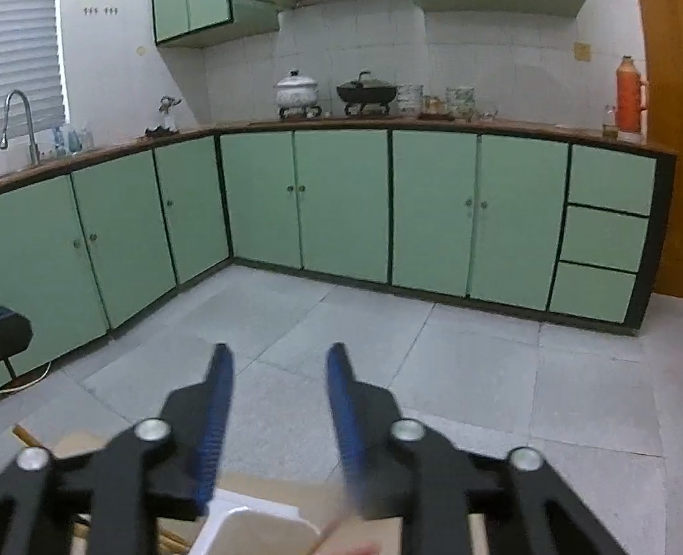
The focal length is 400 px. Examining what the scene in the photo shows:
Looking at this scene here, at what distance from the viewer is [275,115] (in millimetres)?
2327

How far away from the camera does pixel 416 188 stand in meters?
1.602

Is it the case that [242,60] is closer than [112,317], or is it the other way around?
[112,317]

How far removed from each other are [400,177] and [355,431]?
5.261ft

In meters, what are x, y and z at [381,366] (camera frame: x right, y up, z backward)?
(0.147, -0.315, -1.391)

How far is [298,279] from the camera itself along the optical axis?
2.061m

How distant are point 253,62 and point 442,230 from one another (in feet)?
5.350

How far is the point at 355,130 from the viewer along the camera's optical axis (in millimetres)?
1607

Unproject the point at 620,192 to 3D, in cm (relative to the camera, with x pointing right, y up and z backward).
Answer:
(107.4, 29.8, -121.6)

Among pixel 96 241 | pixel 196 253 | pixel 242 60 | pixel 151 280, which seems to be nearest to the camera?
pixel 96 241

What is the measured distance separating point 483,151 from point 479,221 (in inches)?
11.22

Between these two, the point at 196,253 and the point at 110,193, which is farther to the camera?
the point at 196,253

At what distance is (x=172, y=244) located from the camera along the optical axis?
1.782m

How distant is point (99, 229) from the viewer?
136.8cm

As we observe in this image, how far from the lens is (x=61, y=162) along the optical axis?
3.985ft

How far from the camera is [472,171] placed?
4.809 feet

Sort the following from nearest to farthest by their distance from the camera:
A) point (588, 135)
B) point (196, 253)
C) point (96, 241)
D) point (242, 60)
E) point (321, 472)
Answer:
1. point (321, 472)
2. point (588, 135)
3. point (96, 241)
4. point (196, 253)
5. point (242, 60)

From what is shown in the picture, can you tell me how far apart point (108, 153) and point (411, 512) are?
1.685m

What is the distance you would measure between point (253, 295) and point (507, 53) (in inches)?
69.21

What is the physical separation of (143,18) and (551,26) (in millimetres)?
2295

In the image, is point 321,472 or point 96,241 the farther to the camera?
point 96,241

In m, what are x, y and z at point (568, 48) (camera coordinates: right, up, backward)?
(1.161, 1.072, -1.478)

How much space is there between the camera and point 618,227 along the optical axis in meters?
1.268
